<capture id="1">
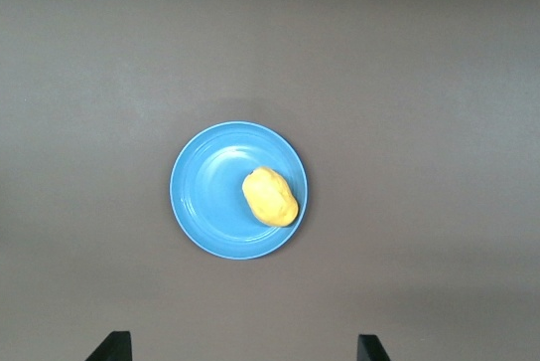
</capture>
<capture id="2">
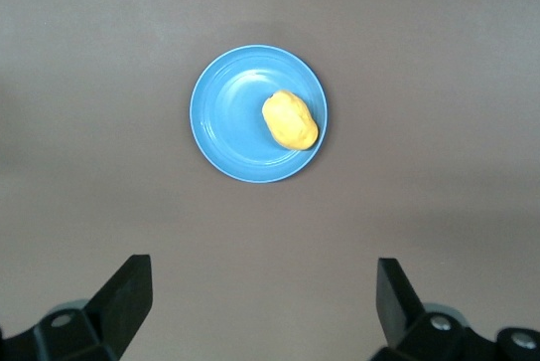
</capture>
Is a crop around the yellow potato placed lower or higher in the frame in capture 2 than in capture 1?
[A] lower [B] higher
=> B
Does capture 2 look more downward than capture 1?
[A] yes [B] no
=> A
